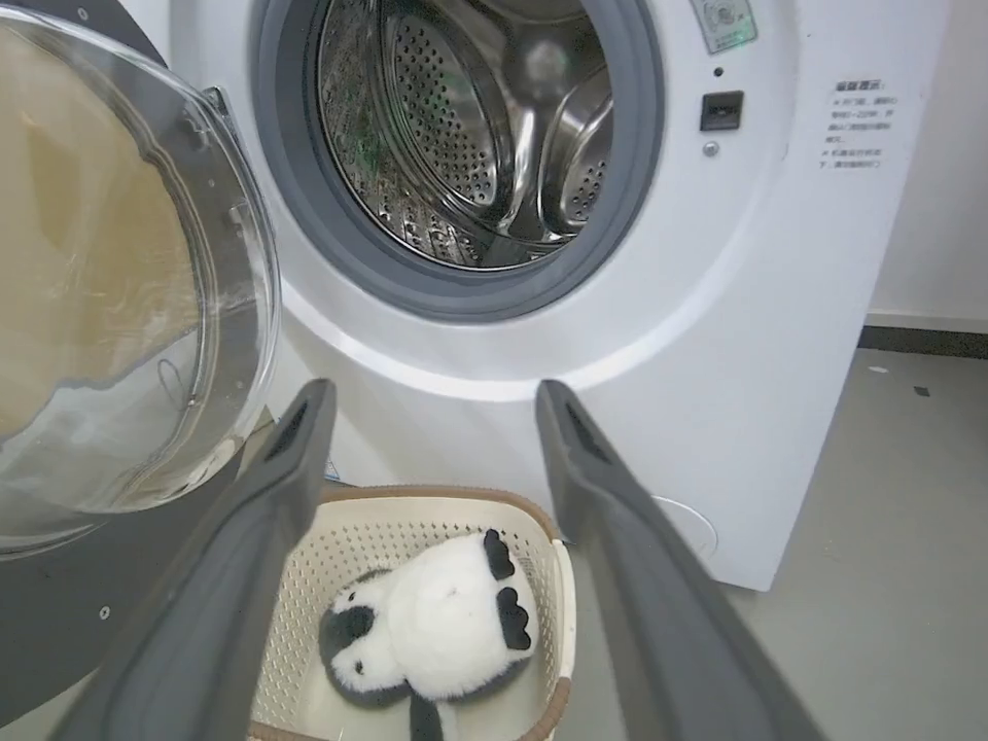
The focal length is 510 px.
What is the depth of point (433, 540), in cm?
56.2
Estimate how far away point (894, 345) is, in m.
0.764
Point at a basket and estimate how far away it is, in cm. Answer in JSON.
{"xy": [375, 523], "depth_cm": 56.2}
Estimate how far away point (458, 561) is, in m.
0.487
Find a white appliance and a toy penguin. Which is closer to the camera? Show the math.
White appliance: at (677, 302), depth: about 38.0 cm
Toy penguin: at (430, 624), depth: about 44.9 cm
Depths: 38.0 < 44.9
Answer: white appliance
